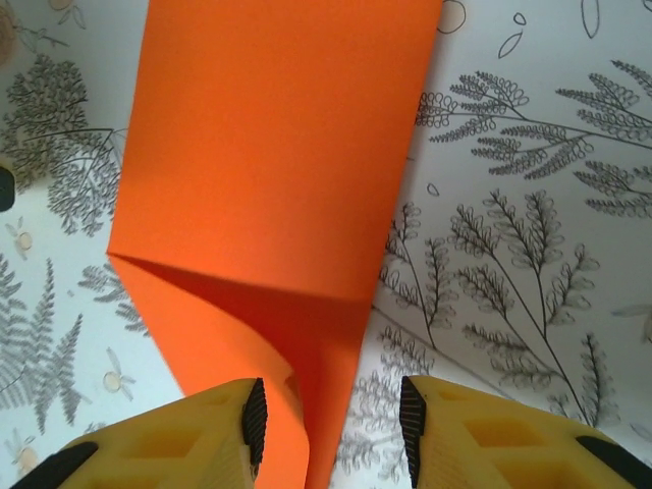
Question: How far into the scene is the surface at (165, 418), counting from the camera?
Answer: roughly 7.1 cm

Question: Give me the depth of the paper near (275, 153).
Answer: roughly 12.6 cm

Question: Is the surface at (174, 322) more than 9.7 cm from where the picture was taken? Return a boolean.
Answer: true

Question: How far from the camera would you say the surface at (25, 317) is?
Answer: roughly 17.5 cm

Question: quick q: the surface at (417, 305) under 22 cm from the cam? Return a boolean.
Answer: true

